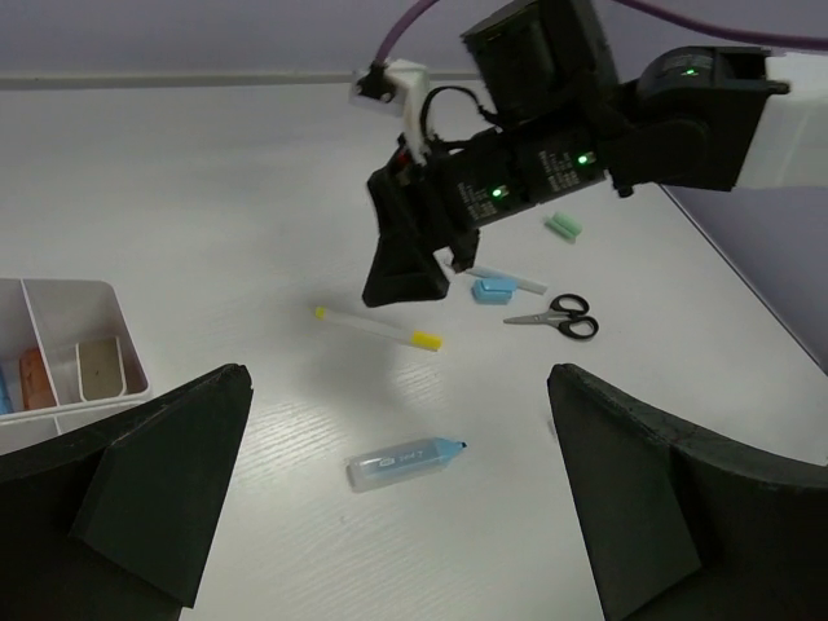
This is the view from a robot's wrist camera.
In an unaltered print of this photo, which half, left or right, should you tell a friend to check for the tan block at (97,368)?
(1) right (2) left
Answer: 2
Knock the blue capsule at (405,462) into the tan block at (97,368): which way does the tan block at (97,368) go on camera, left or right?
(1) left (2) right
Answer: 1
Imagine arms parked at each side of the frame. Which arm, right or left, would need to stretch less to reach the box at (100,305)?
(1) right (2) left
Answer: 2
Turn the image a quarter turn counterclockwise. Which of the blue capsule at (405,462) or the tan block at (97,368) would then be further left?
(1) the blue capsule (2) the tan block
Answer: 2
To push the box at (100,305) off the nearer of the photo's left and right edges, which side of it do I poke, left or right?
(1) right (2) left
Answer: 1
